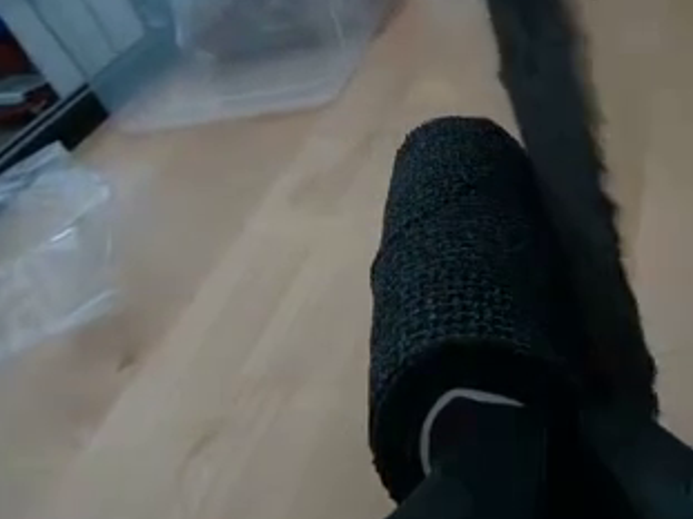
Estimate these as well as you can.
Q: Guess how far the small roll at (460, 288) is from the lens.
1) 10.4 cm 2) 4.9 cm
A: 1)
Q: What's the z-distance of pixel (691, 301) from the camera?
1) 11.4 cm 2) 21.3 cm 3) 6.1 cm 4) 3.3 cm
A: 2)
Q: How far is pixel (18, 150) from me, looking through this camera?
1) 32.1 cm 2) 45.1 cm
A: 2)
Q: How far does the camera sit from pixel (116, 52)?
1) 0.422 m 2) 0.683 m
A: 1)
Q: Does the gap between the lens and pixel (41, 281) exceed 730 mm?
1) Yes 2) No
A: 2)
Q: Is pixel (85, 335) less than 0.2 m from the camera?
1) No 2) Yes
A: 1)
